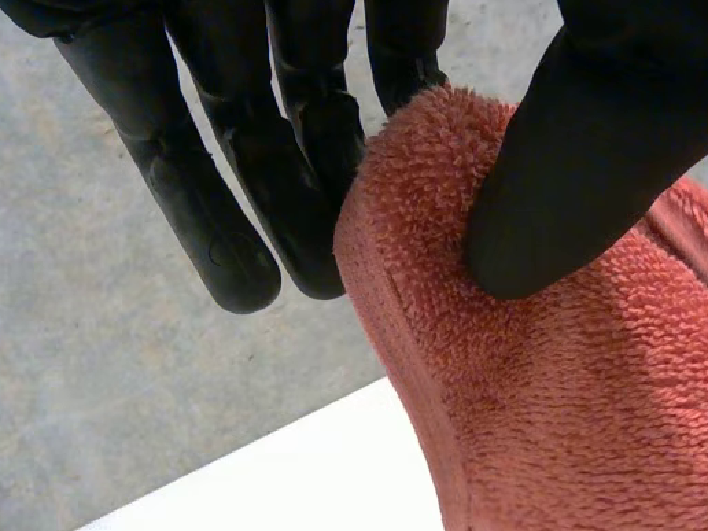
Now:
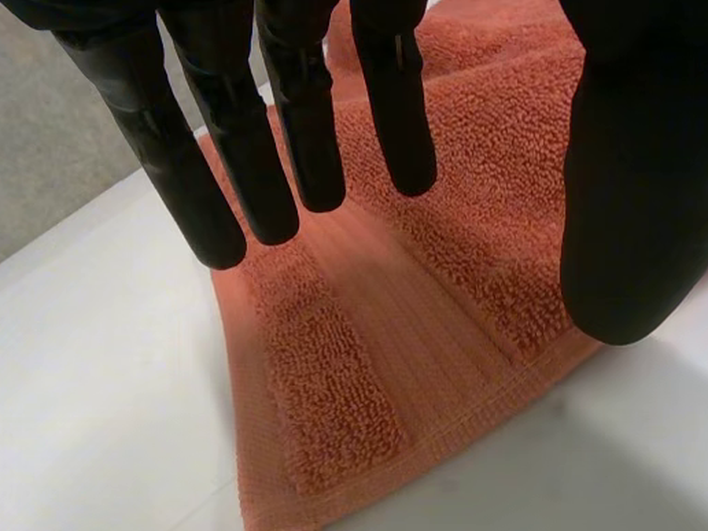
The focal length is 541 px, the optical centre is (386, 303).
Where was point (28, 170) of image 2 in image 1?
[127, 452]
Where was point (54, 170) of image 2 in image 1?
[148, 454]
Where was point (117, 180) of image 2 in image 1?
[197, 467]
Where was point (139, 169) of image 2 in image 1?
[218, 460]
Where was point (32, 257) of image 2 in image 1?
out of view
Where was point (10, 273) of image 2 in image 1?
out of view
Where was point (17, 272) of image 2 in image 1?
out of view
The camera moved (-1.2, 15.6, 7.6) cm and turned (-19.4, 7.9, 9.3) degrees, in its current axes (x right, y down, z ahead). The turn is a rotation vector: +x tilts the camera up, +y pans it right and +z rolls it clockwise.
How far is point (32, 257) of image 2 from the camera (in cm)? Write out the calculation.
Match in image 1: out of view, so can't triangulate
Estimated depth ≈ 49.9 cm
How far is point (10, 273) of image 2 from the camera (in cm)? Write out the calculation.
Match in image 1: out of view, so can't triangulate
Estimated depth ≈ 49.3 cm
